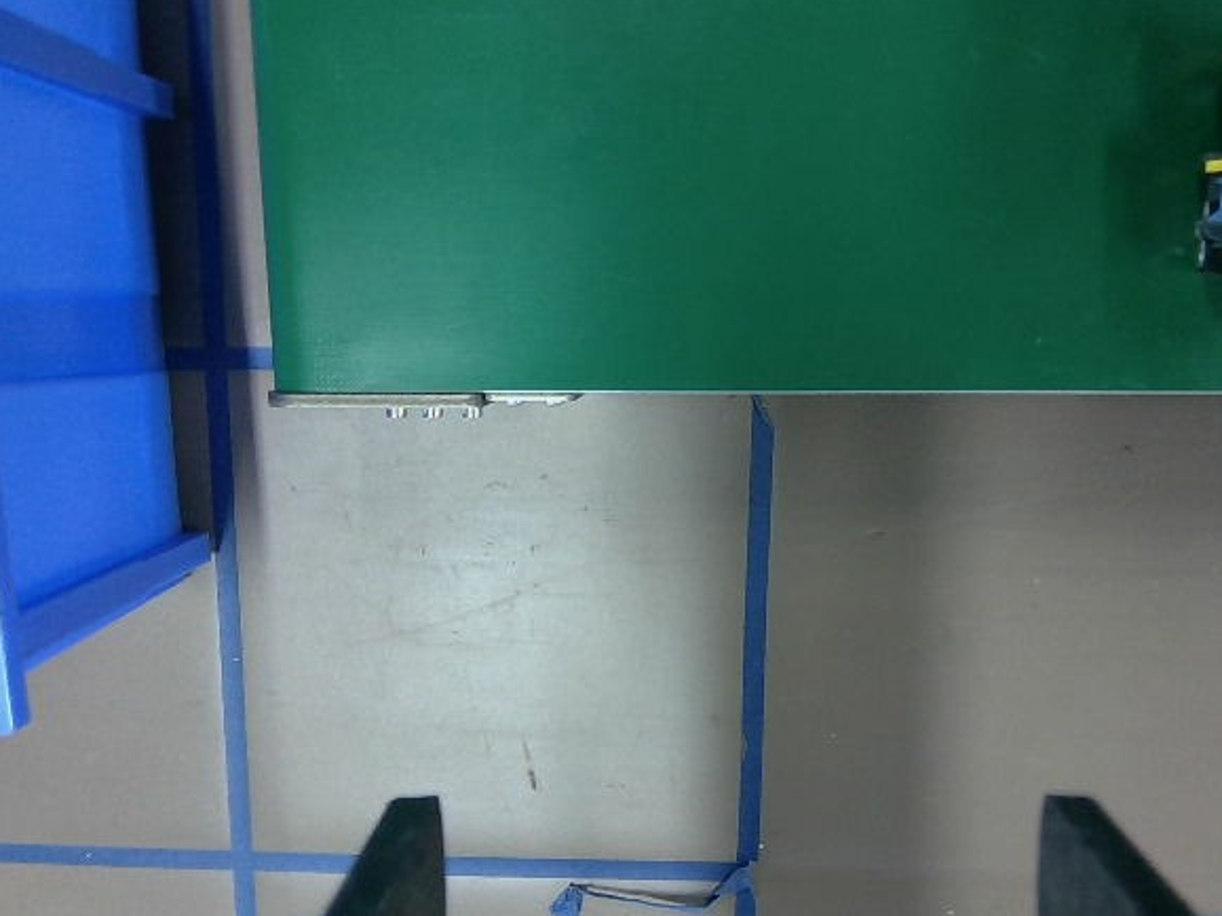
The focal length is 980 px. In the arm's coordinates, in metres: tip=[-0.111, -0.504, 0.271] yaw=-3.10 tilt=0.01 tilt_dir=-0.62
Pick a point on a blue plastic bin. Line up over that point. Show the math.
Blue plastic bin: pixel (89, 543)
Going straight down, the gripper lands at: (710, 524)
Gap right in the image ≈ -0.233 m
Gap up in the image ≈ 0.011 m
Image right, in the arm's axes = (cos(yaw), sin(yaw)) = (cos(-3.10), sin(-3.10)) = (-0.999, -0.042)
Image up, in the arm's axes = (-sin(yaw), cos(yaw)) = (0.042, -0.999)
Move = gap right · image right + gap up · image up = -0.233 · (-0.999, -0.042) + 0.011 · (0.042, -0.999) = (0.233, -0.001) m
Target = tip + move = (-0.111, -0.504) + (0.233, -0.001) = (0.122, -0.505) m
Distance to move = √(0.233² + (-0.001)²) = 0.233 m
Lined up to begin with (within 0.02 m)? 0.233 ≥ 0.02, so no
